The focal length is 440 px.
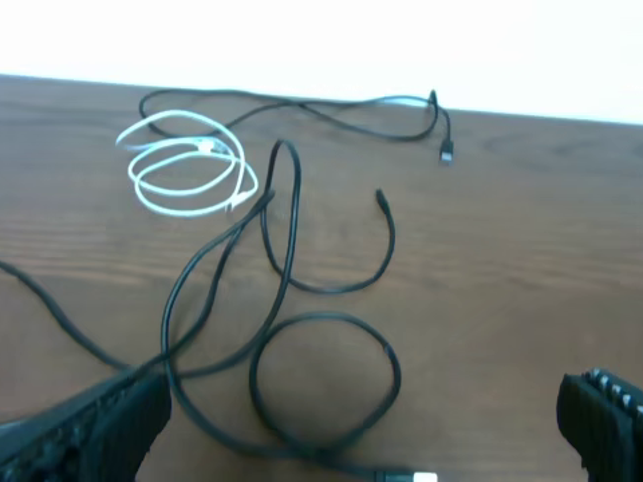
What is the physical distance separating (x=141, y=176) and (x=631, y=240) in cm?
51.4

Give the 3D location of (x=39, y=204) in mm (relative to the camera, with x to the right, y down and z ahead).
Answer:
(-251, -33, 415)

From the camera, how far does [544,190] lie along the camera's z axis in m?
0.487

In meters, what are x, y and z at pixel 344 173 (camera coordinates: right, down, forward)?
(0.027, -0.075, 0.484)

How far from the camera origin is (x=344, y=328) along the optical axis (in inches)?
12.97

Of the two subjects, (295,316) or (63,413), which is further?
(295,316)

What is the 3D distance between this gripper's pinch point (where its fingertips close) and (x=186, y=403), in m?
0.216

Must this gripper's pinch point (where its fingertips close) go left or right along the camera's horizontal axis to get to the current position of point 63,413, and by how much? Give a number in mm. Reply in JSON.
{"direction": "left", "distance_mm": 51}

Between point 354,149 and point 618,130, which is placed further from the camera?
point 618,130

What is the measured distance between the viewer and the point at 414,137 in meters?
0.556

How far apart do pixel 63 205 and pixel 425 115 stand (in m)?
0.446

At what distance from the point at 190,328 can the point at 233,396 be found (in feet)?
0.208

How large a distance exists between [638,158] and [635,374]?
39.1 cm

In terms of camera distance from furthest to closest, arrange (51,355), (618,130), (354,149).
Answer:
(618,130)
(354,149)
(51,355)

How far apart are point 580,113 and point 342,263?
0.507 meters

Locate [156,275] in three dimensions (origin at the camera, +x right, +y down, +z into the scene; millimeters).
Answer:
(-130, 27, 360)

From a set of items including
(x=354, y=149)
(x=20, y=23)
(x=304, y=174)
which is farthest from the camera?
(x=20, y=23)

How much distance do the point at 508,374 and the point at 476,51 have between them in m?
0.453

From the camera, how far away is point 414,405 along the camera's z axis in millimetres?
287

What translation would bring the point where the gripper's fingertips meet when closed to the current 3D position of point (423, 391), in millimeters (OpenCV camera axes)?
(62, 70, 199)

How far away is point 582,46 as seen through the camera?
1.866 feet

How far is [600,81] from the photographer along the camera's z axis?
0.600 m

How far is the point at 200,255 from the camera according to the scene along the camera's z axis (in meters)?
0.308

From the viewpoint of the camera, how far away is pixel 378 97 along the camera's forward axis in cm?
61.6

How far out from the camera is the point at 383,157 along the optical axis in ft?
1.696

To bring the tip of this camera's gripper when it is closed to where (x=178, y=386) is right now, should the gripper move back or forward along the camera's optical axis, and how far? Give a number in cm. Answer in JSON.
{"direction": "forward", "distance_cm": 19.4}

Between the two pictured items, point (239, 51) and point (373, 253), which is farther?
point (239, 51)
